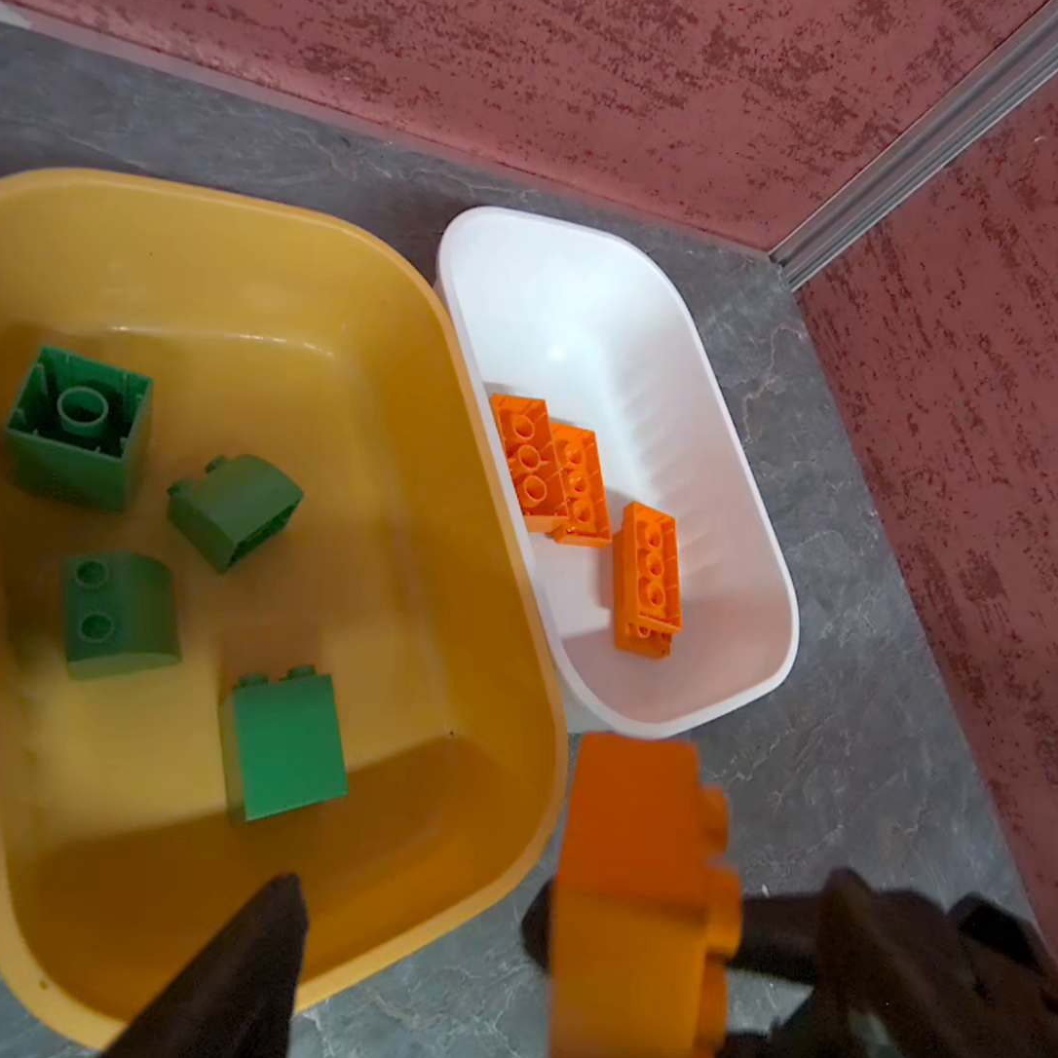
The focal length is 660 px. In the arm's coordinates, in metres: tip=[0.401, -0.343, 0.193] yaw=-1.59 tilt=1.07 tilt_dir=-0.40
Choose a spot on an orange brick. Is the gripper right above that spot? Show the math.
Orange brick: pixel (641, 914)
Spot straight below the gripper: (554, 915)
Offset right in the picture ≈ 0.001 m
Offset up in the picture ≈ 0.000 m
Picture right, in the arm's axes = (cos(yaw), sin(yaw)) = (cos(-1.59), sin(-1.59)) = (-0.019, -1.000)
Picture up, in the arm's axes = (-sin(yaw), cos(yaw)) = (1.000, -0.019)
Move = offset right × picture right + offset up × picture up = 0.001 × (-0.019, -1.000) + 0.000 × (1.000, -0.019) = (0.000, -0.001) m
New position = tip + move = (0.401, -0.343) + (0.000, -0.001) = (0.401, -0.344) m
Distance to move = √(0.000² + (-0.001)²) = 0.001 m
Lined up (within 0.02 m)? 0.001 < 0.02, so yes
